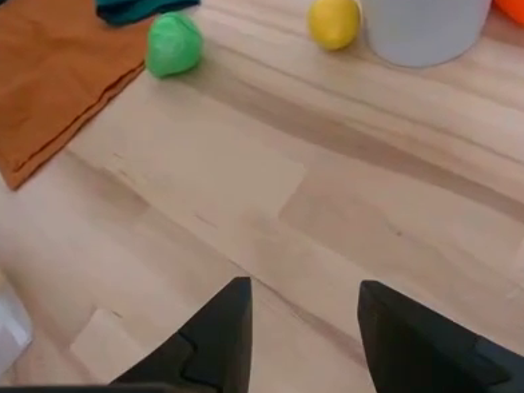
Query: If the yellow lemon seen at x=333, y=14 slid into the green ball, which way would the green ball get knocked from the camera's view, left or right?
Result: Left
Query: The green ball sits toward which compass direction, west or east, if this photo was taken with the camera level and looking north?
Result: West
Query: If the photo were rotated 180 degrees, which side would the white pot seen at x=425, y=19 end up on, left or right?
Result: Left
